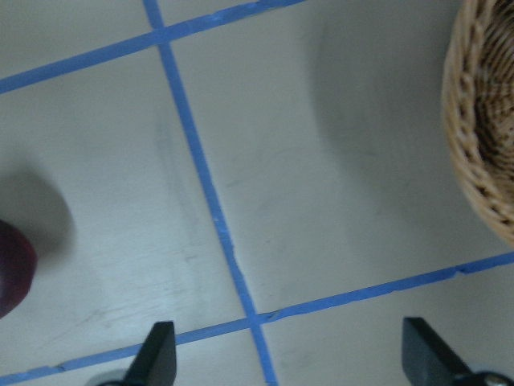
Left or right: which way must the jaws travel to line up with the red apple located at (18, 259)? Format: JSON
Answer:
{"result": "left"}
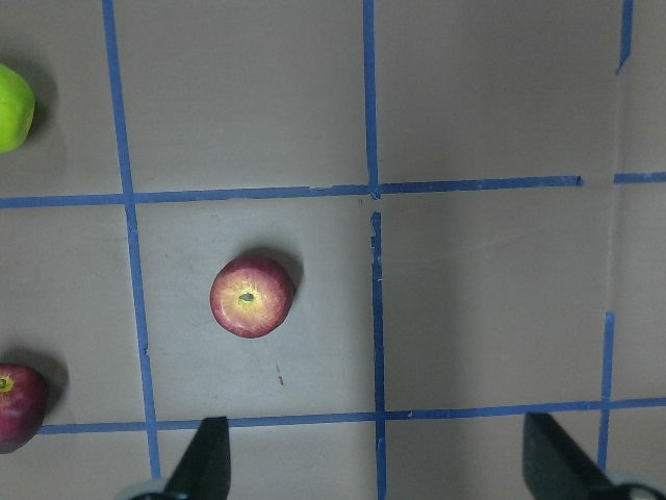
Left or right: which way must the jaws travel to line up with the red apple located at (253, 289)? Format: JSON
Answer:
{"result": "left"}
